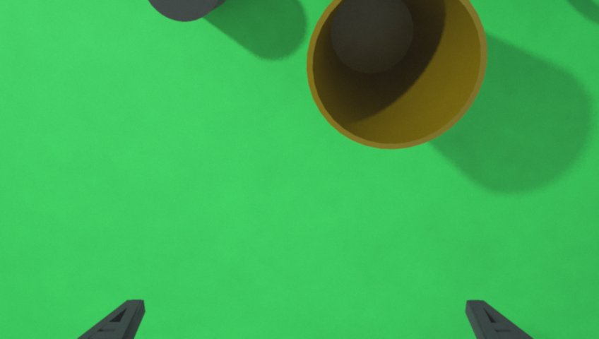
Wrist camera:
If you measured from the camera, would the cup at [395, 68] or the spot at pixel [361, 141] be closer?

The spot at pixel [361, 141].

does the spot at pixel [109, 7] exceed 20 centimeters in distance from the camera

Yes.

Now find how far the spot at pixel [352, 332] is from the cup at [395, 68]. In centimetres, please.

Approximately 23.0 centimeters.

From the camera's point of view, is the spot at pixel [297, 22] or the spot at pixel [508, 307] farther away?

The spot at pixel [508, 307].

Less than 20 centimeters between the lens and the spot at pixel [436, 104]?

No.

